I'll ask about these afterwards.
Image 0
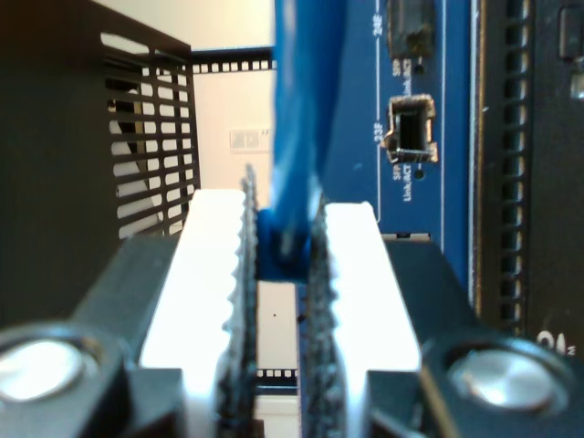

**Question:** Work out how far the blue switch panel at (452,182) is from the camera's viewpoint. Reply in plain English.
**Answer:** Roughly 144 mm.

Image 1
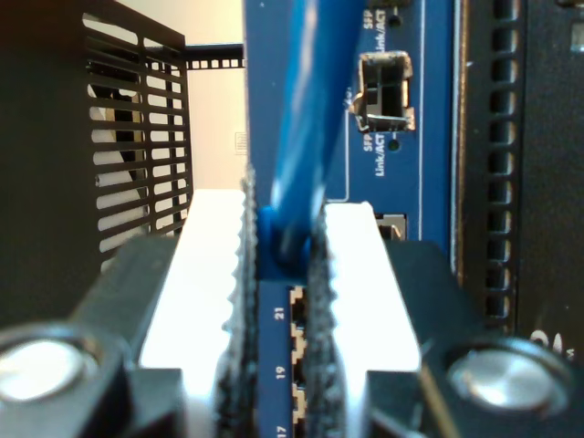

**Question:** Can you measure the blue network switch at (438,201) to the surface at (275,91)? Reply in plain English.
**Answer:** Just about 44 mm.

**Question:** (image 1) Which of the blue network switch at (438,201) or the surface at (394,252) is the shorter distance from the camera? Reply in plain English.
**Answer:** Pretty sure it's the surface at (394,252).

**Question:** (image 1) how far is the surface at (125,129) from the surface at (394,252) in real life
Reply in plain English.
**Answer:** Close to 355 mm.

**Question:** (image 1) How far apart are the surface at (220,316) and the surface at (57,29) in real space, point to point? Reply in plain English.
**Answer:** The distance is about 310 mm.

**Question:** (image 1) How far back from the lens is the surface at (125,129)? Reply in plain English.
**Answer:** It's 409 mm away.

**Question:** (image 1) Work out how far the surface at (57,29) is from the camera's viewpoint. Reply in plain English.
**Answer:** Estimated at 327 mm.

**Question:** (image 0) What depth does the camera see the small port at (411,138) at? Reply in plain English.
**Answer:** Depth: 144 mm.

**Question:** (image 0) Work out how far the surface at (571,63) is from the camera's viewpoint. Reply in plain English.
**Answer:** About 125 mm.

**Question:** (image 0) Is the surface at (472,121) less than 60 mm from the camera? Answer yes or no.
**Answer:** No

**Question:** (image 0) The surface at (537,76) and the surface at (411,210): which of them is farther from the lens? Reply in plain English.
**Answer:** That would be the surface at (411,210).

